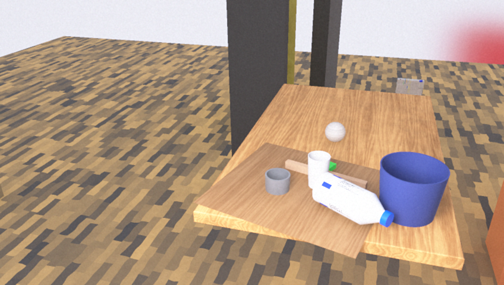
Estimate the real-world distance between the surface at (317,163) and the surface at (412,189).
about 21.5 centimetres
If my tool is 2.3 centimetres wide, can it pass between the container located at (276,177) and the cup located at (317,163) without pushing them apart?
yep
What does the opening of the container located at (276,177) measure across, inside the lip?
about 5.0 centimetres
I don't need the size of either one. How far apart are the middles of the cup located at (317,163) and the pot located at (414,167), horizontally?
about 20.4 centimetres
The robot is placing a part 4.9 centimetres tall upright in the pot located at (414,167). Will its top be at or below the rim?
yep
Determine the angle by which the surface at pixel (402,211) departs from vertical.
about 6°
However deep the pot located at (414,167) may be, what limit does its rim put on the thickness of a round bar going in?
about 12.8 centimetres
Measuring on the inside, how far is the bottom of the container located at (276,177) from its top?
about 3.3 centimetres
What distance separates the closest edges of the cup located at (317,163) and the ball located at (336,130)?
about 19.3 centimetres
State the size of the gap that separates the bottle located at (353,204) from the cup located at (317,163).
about 2.4 centimetres
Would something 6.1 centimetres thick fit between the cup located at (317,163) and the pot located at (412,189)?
yep
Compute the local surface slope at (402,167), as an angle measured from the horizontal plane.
about 84°
